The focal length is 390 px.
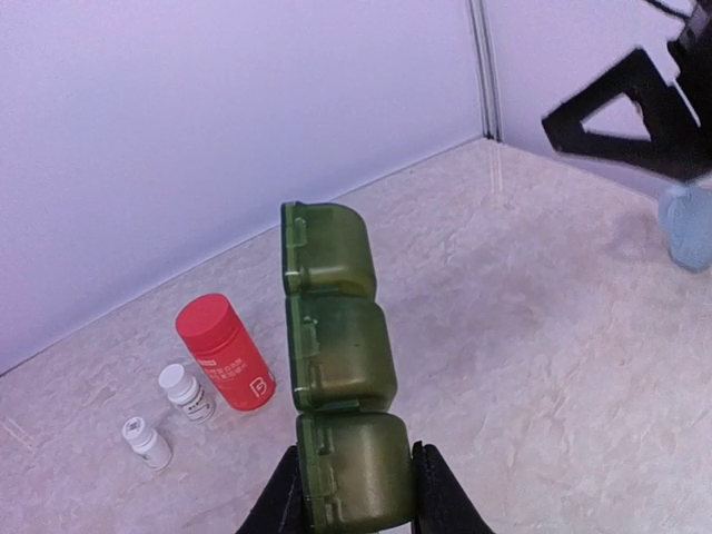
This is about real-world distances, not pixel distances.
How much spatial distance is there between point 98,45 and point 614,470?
0.743m

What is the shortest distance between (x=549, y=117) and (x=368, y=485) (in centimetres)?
15.2

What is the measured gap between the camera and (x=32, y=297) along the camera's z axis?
19.48 inches

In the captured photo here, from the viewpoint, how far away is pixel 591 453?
0.235 m

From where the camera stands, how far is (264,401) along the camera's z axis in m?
0.347

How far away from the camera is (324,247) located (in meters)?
0.100

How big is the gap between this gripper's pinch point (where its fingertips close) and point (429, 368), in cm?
25.9

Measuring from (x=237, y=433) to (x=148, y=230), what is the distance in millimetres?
383

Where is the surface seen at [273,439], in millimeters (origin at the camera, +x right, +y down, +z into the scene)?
(-73, 150, 316)

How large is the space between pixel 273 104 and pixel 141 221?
0.911 feet

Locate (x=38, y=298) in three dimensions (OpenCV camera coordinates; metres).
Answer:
(-0.529, 0.051, 0.501)

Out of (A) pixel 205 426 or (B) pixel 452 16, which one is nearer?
(A) pixel 205 426

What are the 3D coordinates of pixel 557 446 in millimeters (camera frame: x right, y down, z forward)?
(151, 135, 249)

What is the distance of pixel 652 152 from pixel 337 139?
0.574 metres

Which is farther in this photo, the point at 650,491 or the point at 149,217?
the point at 149,217

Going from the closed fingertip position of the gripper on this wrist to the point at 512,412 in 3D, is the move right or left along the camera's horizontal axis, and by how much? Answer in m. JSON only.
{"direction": "right", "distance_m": 0.123}

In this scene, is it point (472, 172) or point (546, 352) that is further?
point (472, 172)

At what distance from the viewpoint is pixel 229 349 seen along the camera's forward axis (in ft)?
0.996

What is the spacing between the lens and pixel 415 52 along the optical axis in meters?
0.646

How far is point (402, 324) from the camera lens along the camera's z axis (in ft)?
1.294

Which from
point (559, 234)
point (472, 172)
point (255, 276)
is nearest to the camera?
point (559, 234)

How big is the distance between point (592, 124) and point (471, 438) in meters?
0.578

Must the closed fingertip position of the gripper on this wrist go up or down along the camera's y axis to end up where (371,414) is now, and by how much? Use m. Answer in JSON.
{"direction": "up", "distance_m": 0.019}

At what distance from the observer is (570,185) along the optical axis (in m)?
0.536

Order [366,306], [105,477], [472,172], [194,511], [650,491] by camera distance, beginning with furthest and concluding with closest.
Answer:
1. [472,172]
2. [105,477]
3. [194,511]
4. [650,491]
5. [366,306]

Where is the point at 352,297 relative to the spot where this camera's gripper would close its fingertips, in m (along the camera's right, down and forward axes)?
(-0.003, -0.043, 0.002)

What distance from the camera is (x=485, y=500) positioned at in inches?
9.19
